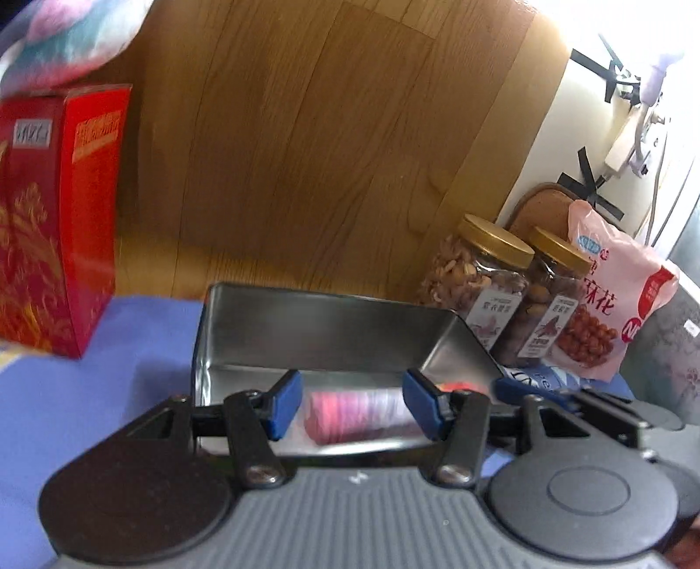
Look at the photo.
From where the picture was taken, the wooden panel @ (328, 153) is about 28.3 centimeters away.
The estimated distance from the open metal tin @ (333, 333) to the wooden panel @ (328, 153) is 16.8 centimeters.
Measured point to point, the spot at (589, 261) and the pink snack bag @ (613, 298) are 8.5 centimeters apart.
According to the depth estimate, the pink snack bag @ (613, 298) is 34.7 centimeters from the camera.
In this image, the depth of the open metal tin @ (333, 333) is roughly 23.9 centimeters.
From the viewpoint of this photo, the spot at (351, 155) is 28.9 centimeters away.
